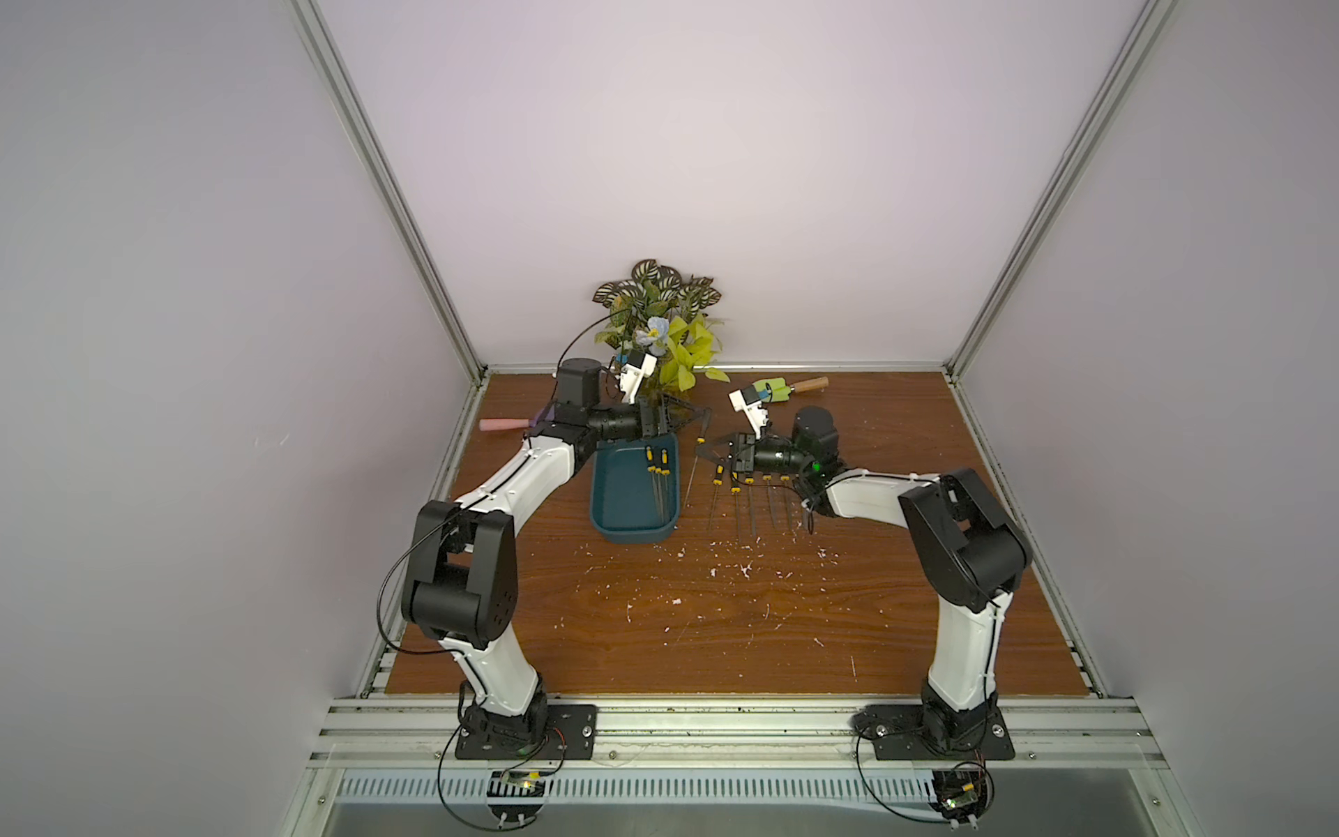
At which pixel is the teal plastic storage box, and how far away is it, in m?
(631, 506), 0.998 m
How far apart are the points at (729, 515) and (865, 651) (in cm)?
32.4
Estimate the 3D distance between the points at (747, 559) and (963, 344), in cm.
74.9
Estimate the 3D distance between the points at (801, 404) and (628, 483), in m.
0.448
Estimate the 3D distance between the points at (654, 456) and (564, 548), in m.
0.255
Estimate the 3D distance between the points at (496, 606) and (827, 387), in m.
0.899
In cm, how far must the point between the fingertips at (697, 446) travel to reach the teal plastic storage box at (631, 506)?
22.9
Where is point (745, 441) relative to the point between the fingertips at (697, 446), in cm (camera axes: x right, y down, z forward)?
7.7, -1.0, -3.0
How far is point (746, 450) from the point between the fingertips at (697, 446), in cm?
9.6
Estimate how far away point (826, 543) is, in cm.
94.9
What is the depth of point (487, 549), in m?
0.480
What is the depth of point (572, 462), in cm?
67.3
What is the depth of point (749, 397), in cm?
84.6
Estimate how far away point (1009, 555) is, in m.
0.532
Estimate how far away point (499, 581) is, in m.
0.487
